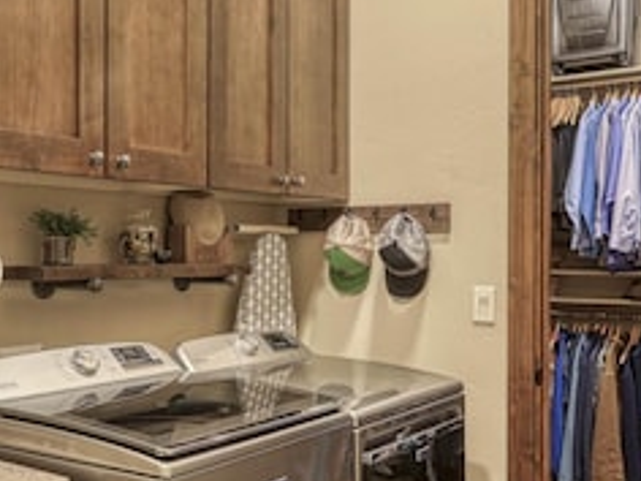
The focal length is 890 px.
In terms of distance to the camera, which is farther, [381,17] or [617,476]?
[617,476]

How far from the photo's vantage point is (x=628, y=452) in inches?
179

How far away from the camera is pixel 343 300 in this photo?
3.10 metres

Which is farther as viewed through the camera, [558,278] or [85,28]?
[558,278]

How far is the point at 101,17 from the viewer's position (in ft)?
6.73

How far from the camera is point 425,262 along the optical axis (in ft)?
9.60

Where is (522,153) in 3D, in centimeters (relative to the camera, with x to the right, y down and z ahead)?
(58, -25, 279)

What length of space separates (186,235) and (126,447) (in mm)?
1105

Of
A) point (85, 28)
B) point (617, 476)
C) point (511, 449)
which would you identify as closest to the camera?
point (85, 28)

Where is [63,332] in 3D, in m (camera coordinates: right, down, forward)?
(-0.70, 0.25, 2.32)

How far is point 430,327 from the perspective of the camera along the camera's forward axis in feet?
9.65

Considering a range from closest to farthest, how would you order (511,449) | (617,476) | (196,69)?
(196,69), (511,449), (617,476)

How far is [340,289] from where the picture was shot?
3.10 metres

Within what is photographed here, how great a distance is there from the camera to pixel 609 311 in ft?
15.8

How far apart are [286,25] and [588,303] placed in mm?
2687

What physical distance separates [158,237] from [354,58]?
1.01 m

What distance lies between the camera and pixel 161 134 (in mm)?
2249

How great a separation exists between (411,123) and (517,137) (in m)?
0.35

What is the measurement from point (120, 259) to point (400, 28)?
1224 mm

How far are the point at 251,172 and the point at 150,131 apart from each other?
43 centimetres

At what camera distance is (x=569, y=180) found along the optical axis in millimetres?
4570

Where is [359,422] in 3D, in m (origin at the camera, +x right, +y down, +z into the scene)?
(0.08, 0.43, 2.08)

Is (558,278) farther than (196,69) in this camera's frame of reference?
Yes
